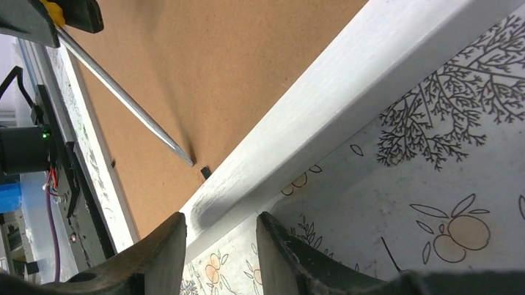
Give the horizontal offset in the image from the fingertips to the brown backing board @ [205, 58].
left: 7mm
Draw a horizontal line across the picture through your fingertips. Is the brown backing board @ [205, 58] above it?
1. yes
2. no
1
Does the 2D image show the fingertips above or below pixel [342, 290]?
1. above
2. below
1
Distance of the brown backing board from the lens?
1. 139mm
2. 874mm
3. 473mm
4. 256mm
1
